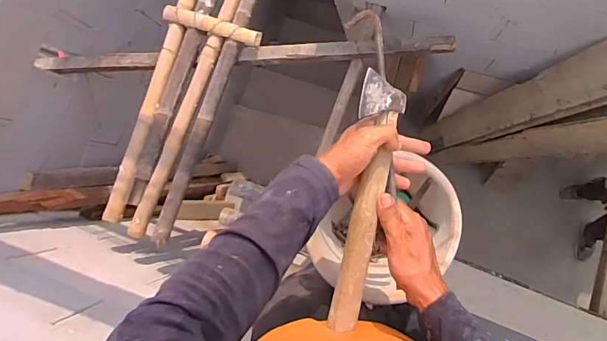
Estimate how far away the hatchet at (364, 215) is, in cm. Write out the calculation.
Opposite edges: (384, 75), (346, 332)
Real size ≈ 32.5 cm
Apparent size = √((384 - 346)² + (332 - 75)²) = 260 px
Focal length ≈ 440 px
Distance from the camera = focal length × real size / apparent size = 440 × 32.5 / 260 = 55.0 cm
